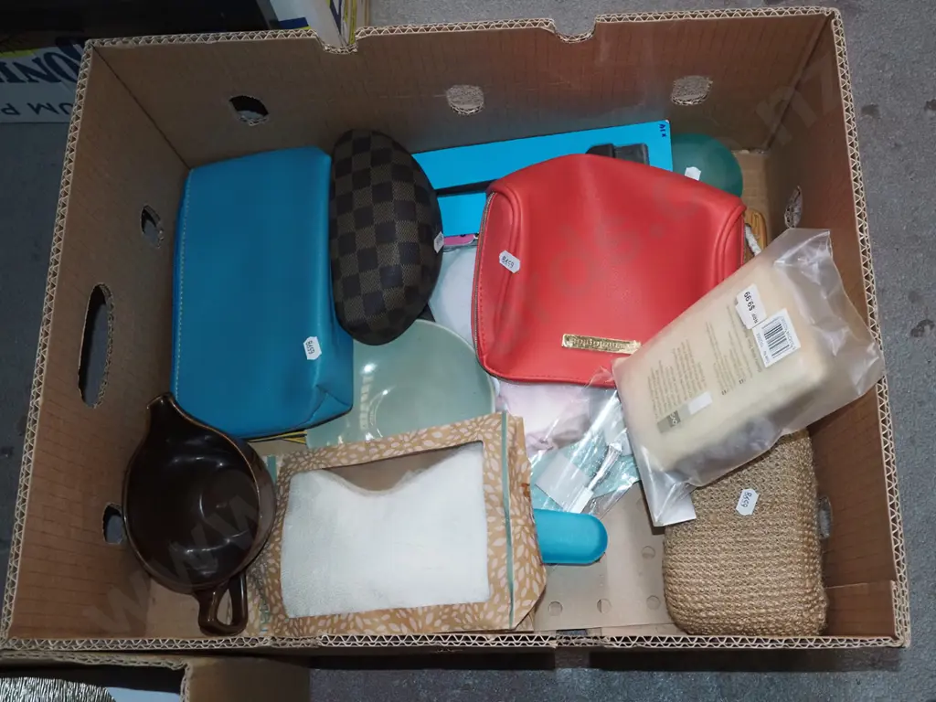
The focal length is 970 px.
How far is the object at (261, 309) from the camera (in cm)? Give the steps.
Edges: (236, 157), (270, 436)
Physical size ≈ 22.0 cm
Apparent size = √((270 − 236)² + (436 − 157)²) = 281 px
Distance from the camera = focal length × physical size / apparent size = 970 × 22.0 / 281 = 75.9 cm
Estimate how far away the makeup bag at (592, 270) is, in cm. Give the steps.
Edges: (476, 262), (743, 262)
Physical size ≈ 19.5 cm
Apparent size = 743 − 476 = 267 px
Distance from the camera = focal length × physical size / apparent size = 970 × 19.5 / 267 = 70.8 cm
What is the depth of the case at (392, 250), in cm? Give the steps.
Edges: (377, 130), (377, 345)
Physical size ≈ 16.3 cm
Apparent size = 345 − 130 = 215 px
Distance from the camera = focal length × physical size / apparent size = 970 × 16.3 / 215 = 73.5 cm
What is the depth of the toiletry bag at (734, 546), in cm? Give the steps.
Edges: (788, 435), (788, 636)
Physical size ≈ 14.4 cm
Apparent size = 636 − 435 = 201 px
Distance from the camera = focal length × physical size / apparent size = 970 × 14.4 / 201 = 69.5 cm
